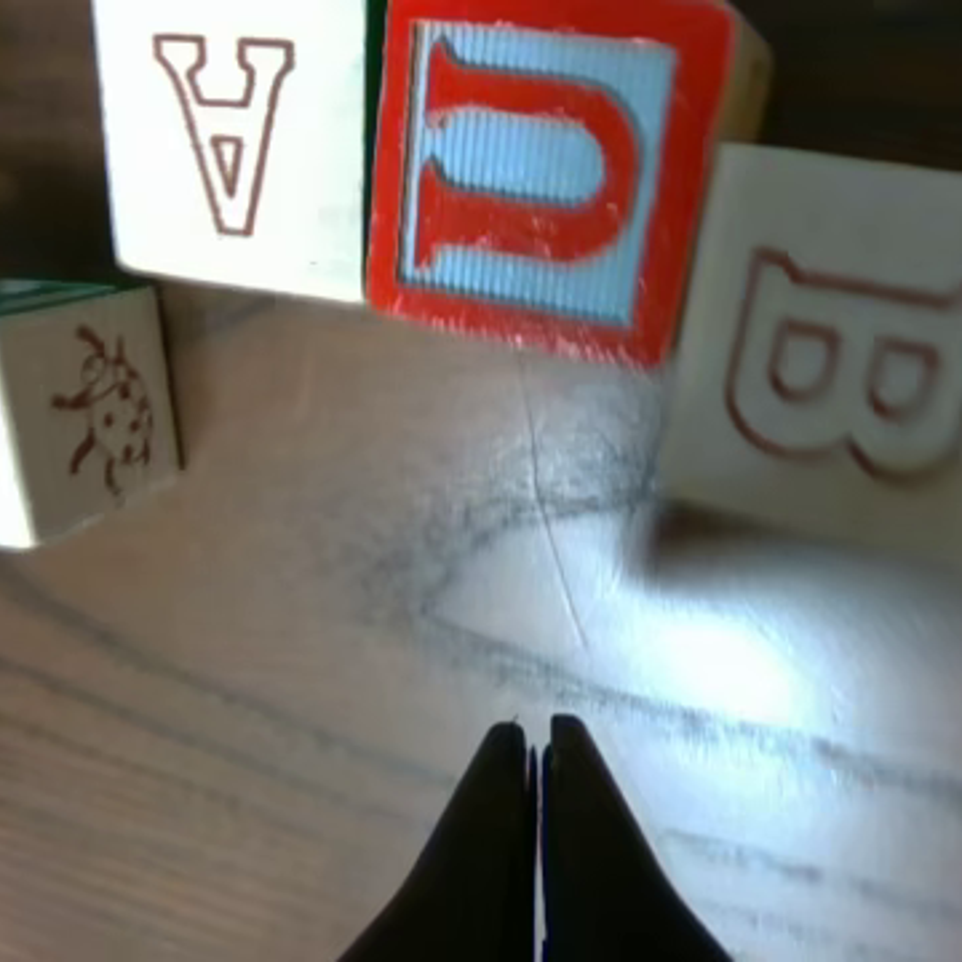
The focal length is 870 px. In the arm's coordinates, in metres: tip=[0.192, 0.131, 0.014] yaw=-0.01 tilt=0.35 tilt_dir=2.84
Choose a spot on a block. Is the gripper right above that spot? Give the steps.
Block: at (901, 284)
Going straight down, the gripper lands at: (596, 657)
Error right in the picture ≈ 0.031 m
Error up in the picture ≈ 0.056 m
Picture right, in the arm's axes = (cos(yaw), sin(yaw)) = (cos(-0.01), sin(-0.01)) = (1.000, -0.010)
Picture up, in the arm's axes = (-sin(yaw), cos(yaw)) = (0.010, 1.000)
Move = error right × picture right + error up × picture up = 0.031 × (1.000, -0.010) + 0.056 × (0.010, 1.000) = (0.032, 0.056) m
Target = tip + move = (0.192, 0.131) + (0.032, 0.056) = (0.224, 0.187) m
Distance to move = √(0.032² + 0.056²) = 0.064 m
Lined up (within 0.02 m)? 0.064 ≥ 0.02, so no
